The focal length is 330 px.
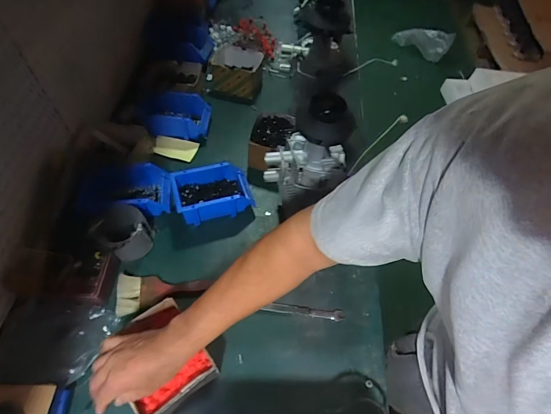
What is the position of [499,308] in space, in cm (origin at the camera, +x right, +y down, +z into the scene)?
(15.5, 7.0, 22.5)

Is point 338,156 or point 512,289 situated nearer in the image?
point 512,289

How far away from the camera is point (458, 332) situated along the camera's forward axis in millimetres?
259

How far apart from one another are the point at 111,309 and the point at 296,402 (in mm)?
404

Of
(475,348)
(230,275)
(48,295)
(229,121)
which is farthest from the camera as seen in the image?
(229,121)

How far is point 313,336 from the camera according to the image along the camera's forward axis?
26.64 inches

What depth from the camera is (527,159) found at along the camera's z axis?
0.584ft

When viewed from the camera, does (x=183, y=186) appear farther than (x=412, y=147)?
Yes

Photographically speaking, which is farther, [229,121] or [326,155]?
[229,121]

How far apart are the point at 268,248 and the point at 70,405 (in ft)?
1.601

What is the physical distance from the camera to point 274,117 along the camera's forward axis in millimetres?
944

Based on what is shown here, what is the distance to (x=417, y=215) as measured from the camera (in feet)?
0.857

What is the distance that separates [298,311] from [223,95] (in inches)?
29.77

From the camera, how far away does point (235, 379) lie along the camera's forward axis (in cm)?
61.2

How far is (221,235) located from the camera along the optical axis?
0.819 metres

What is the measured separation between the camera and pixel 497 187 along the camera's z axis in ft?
0.633

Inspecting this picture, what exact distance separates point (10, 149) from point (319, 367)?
0.714 metres

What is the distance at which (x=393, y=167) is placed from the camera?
0.906 ft

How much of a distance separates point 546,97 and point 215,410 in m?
0.629

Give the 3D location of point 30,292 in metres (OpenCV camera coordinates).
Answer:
(-0.444, 0.156, 0.613)

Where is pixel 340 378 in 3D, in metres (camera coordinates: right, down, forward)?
(0.126, 0.330, 0.634)

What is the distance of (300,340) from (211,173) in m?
0.449

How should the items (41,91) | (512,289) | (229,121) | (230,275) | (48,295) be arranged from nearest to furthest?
(512,289) → (230,275) → (48,295) → (41,91) → (229,121)
